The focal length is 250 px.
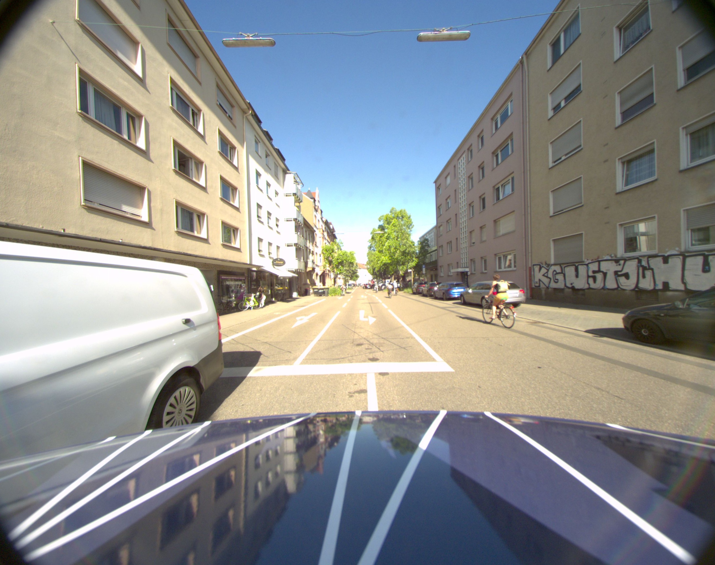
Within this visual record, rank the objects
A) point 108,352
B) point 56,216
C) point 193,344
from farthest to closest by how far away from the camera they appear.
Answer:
point 56,216 → point 193,344 → point 108,352

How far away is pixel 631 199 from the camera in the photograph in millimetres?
10041

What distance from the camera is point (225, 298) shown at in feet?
58.1

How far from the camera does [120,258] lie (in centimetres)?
863

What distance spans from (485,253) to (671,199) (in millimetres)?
13177

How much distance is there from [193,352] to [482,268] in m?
24.1

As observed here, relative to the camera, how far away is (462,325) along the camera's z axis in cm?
935

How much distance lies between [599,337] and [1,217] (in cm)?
1530

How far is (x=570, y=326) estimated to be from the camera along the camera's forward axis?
8561mm

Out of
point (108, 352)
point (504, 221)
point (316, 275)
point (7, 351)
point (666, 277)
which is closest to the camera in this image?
point (7, 351)

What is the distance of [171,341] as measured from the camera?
249cm

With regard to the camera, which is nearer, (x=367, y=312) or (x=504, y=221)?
(x=367, y=312)

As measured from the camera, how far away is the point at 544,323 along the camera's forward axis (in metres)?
9.28

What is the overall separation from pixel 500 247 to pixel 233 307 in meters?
19.5

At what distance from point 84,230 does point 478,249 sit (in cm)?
2500

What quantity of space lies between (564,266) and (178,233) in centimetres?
1937

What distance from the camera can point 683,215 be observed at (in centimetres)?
847

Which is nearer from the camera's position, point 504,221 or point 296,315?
point 296,315

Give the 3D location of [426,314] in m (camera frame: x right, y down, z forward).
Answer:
(3.38, 1.46, 12.47)

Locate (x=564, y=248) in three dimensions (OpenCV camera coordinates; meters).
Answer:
(11.13, -1.98, 13.58)

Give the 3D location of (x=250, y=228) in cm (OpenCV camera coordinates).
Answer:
(-814, -425, 1878)

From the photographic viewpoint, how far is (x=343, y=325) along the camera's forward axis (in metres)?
9.96

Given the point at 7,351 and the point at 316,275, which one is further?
the point at 316,275
